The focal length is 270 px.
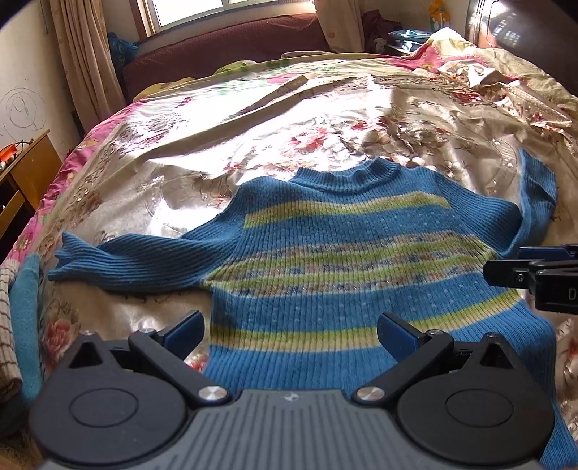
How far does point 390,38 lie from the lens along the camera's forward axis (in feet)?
4.372

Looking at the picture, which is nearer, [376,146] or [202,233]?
[202,233]

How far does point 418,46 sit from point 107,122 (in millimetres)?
1637

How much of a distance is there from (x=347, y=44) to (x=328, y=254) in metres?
2.015

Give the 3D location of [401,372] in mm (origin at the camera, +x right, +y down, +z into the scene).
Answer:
(31, 35, 67)

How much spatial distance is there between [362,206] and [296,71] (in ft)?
2.894

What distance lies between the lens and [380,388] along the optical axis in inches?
2.38

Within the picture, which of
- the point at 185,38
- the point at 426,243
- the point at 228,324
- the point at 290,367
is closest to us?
the point at 290,367

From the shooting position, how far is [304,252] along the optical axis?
297mm

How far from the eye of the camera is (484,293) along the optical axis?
226mm

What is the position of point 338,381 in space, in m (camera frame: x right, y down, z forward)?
(0.038, 0.104, 0.193)

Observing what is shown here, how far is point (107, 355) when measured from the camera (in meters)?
0.066

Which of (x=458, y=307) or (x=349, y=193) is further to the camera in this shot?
(x=349, y=193)

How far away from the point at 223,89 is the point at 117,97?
4.929 feet

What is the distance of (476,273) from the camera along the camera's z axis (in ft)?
0.805

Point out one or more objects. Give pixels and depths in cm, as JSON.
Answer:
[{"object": "sweater", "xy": [354, 275], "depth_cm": 27.1}]

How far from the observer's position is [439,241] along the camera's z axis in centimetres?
28.0

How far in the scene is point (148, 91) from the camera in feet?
4.898
